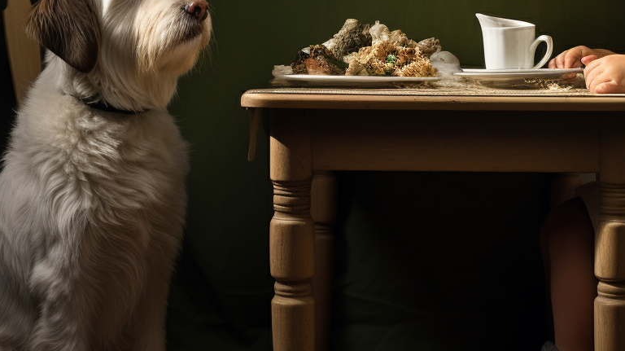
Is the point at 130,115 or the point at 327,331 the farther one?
the point at 327,331

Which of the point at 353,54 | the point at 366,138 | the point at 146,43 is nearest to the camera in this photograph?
the point at 366,138

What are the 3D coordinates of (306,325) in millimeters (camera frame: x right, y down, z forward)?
(-8, 227, 1192)

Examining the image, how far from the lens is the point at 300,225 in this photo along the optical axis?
1165 millimetres

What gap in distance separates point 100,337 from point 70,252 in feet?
0.64

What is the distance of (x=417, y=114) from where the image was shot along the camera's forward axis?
3.66 feet

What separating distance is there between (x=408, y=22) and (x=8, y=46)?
95 centimetres

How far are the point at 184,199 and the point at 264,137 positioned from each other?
0.59m

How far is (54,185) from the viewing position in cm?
137

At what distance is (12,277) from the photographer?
1.44 metres

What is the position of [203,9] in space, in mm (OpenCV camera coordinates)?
(-184, -284, 1341)

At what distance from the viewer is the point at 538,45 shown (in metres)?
1.89

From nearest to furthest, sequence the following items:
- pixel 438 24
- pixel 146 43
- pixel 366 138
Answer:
pixel 366 138 < pixel 146 43 < pixel 438 24

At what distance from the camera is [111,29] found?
1.37m

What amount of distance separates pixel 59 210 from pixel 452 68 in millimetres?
810

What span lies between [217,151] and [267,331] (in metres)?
0.49

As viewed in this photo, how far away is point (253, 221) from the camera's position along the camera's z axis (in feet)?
6.74

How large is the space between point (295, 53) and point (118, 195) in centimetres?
76

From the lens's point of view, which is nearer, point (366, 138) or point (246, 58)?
point (366, 138)

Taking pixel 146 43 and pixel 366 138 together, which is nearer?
pixel 366 138

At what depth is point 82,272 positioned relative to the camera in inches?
54.4

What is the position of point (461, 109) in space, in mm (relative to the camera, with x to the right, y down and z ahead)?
(207, -92, 1060)

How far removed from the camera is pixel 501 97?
1.04m
